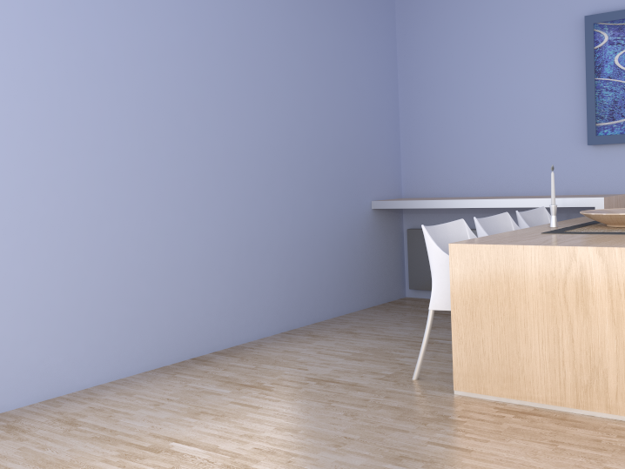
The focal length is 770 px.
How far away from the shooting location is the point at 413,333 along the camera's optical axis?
506 cm

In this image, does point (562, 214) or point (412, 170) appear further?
point (412, 170)

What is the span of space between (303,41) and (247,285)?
1783mm

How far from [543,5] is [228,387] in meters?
3.62

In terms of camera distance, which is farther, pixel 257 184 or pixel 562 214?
pixel 562 214

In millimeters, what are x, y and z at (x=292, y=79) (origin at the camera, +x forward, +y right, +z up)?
(5348, -135, 1077)

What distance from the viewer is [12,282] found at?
3.74 m

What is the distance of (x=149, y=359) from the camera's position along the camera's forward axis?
4400 mm

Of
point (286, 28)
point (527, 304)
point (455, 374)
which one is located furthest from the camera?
point (286, 28)

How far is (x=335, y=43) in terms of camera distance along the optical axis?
18.8ft

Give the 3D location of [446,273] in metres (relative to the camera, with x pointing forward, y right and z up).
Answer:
(3.80, 0.66, -0.19)

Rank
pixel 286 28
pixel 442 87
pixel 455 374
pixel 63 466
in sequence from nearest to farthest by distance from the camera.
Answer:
1. pixel 63 466
2. pixel 455 374
3. pixel 286 28
4. pixel 442 87

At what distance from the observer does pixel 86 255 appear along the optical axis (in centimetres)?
406

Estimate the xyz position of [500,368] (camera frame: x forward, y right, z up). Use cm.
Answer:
(350, 85, -61)

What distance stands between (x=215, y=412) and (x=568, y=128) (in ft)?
11.2

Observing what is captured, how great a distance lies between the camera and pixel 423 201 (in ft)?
19.1

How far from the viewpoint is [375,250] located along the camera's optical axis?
243 inches

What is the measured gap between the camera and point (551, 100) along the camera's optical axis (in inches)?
221

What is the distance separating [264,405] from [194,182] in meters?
1.58

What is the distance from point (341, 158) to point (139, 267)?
2.03 metres

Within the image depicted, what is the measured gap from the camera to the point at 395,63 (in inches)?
251

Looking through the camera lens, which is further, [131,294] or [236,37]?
[236,37]

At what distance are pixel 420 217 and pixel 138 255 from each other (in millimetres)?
2792
